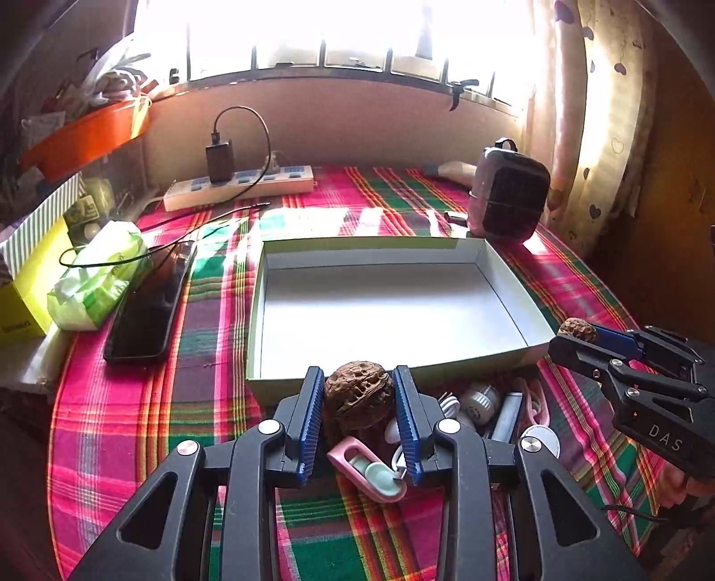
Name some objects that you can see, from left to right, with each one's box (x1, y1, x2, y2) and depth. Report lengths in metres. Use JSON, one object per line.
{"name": "black smartphone", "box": [103, 241, 195, 364], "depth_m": 0.185}
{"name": "white power strip", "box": [163, 166, 314, 211], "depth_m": 0.387}
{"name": "black power adapter", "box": [206, 131, 235, 184], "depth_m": 0.341}
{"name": "shallow cardboard box", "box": [246, 237, 554, 406], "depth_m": 0.248}
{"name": "black portable speaker", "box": [467, 138, 550, 242], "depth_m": 0.299}

